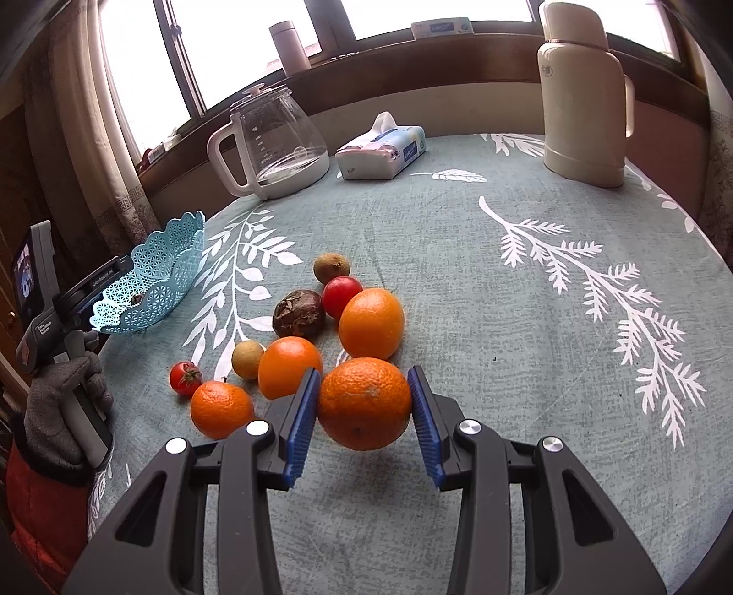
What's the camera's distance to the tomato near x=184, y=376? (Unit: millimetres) 174 mm
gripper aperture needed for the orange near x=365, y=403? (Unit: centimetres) 3.4 cm
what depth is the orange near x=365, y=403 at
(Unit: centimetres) 9.2 cm
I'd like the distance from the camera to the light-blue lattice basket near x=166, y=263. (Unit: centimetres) 35.8 cm
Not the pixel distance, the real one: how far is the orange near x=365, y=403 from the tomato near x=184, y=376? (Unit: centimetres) 15.9 cm
